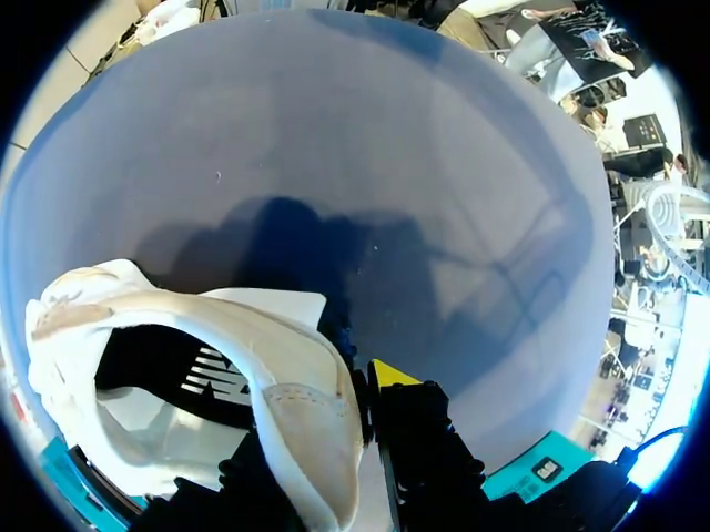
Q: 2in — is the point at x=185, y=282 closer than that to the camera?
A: No
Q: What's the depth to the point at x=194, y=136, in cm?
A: 12.3
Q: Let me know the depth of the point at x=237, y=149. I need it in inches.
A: 5.2
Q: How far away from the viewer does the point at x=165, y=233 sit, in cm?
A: 12.5
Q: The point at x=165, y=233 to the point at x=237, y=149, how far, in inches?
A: 3.1
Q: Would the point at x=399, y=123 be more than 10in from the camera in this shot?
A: No
